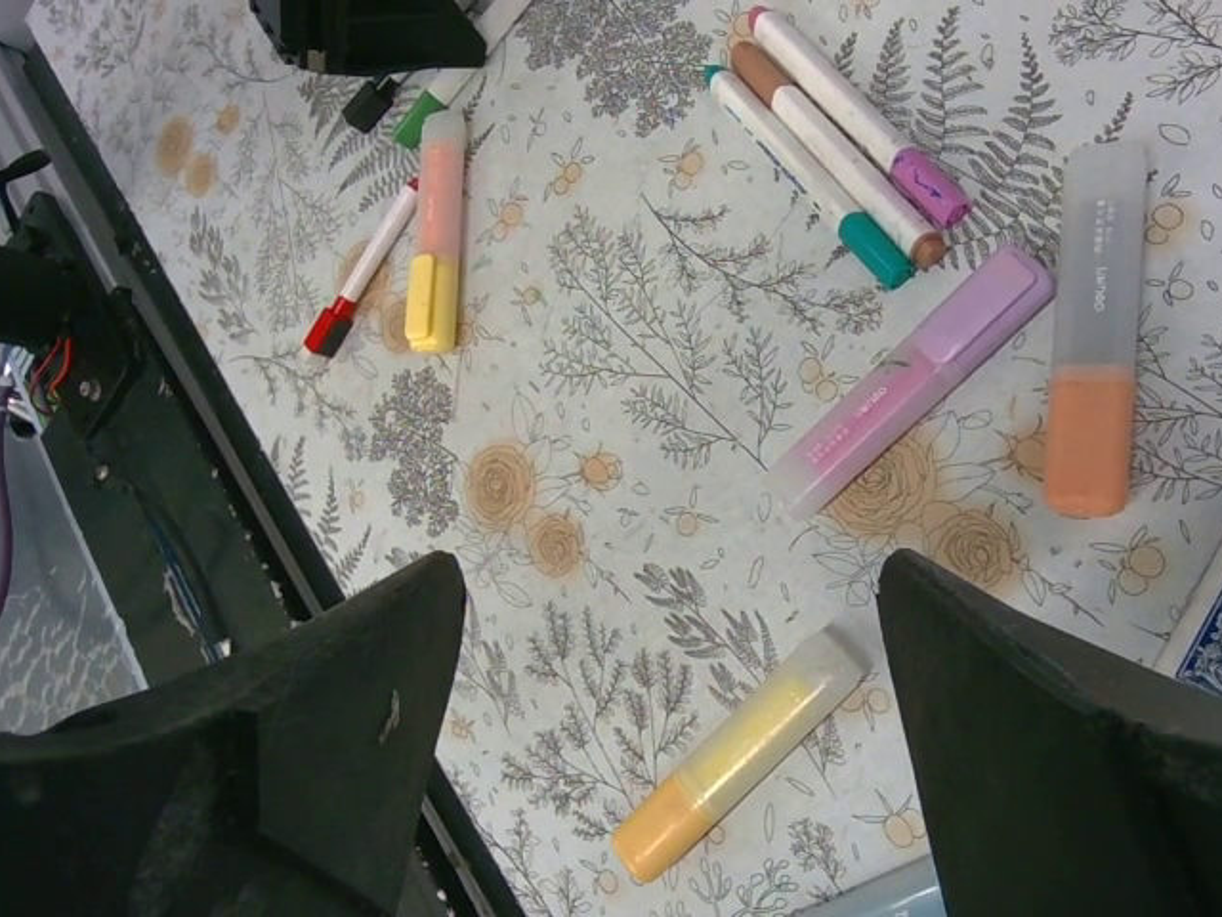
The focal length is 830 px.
In this photo, which edge of the purple highlighter at pixel (1007, 291) faces toward the yellow cap at pixel (663, 830): left or right?

left

In standard pixel coordinates, does the purple highlighter at pixel (1007, 291) have a smaller x-coordinate than the yellow cap at pixel (663, 830)?

no

